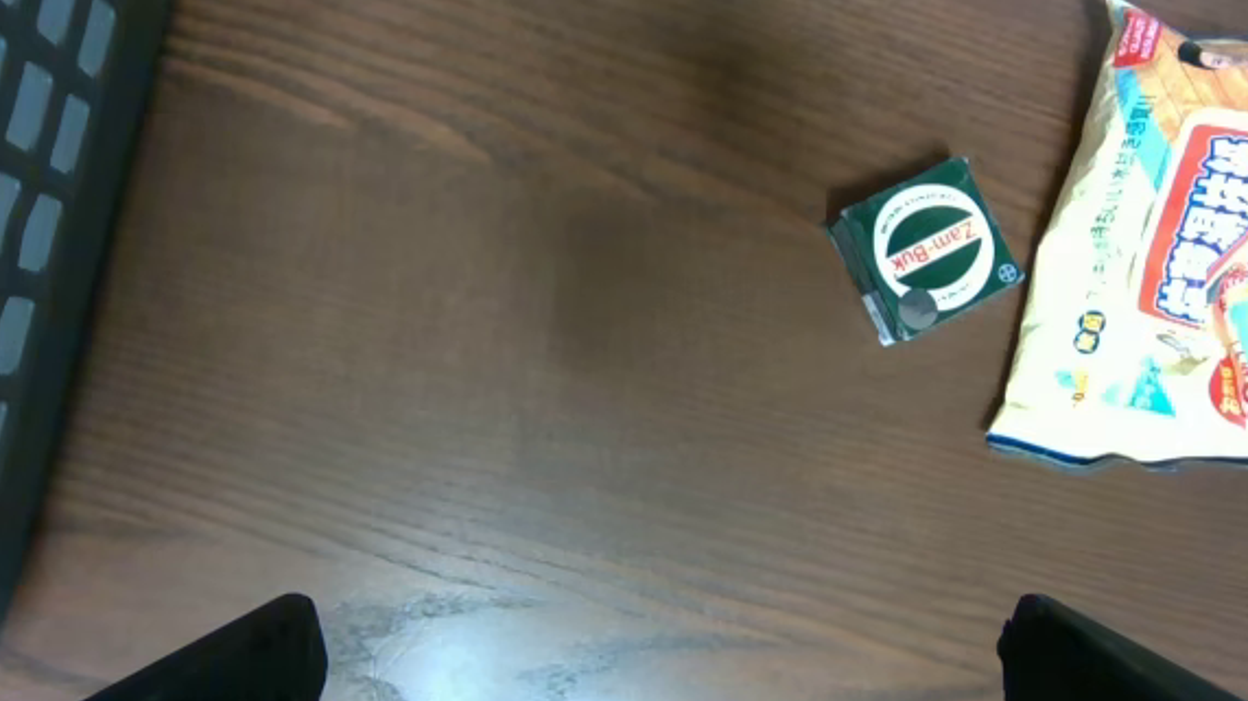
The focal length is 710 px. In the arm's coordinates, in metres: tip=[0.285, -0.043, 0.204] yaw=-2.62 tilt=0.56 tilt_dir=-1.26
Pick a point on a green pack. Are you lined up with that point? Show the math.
Green pack: at (916, 239)
Going straight down, the gripper lands at: (587, 509)
Offset right in the image ≈ 0.138 m
Offset up in the image ≈ 0.117 m
Image right, in the arm's axes = (cos(yaw), sin(yaw)) = (cos(-2.62), sin(-2.62)) = (-0.867, -0.498)
Image up, in the arm's axes = (-sin(yaw), cos(yaw)) = (0.498, -0.867)
Move = offset right * image right + offset up * image up = 0.138 * (-0.867, -0.498) + 0.117 * (0.498, -0.867) = (-0.061, -0.170) m
New position = tip + move = (0.285, -0.043) + (-0.061, -0.170) = (0.224, -0.213) m
Distance to move = sqrt((-0.061)^2 + (-0.170)^2) = 0.181 m
Lined up (within 0.02 m)? 0.181 >= 0.02, so no
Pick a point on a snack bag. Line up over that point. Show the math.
Snack bag: at (1187, 311)
Going straight down, the gripper lands at: (587, 509)
Offset right in the image ≈ 0.247 m
Offset up in the image ≈ 0.085 m
Image right, in the arm's axes = (cos(yaw), sin(yaw)) = (cos(-2.62), sin(-2.62)) = (-0.867, -0.498)
Image up, in the arm's axes = (-sin(yaw), cos(yaw)) = (0.498, -0.867)
Move = offset right * image right + offset up * image up = 0.247 * (-0.867, -0.498) + 0.085 * (0.498, -0.867) = (-0.172, -0.197) m
New position = tip + move = (0.285, -0.043) + (-0.172, -0.197) = (0.113, -0.240) m
Distance to move = sqrt((-0.172)^2 + (-0.197)^2) = 0.262 m
Lined up before the move (within 0.02 m)? 0.262 >= 0.02, so no
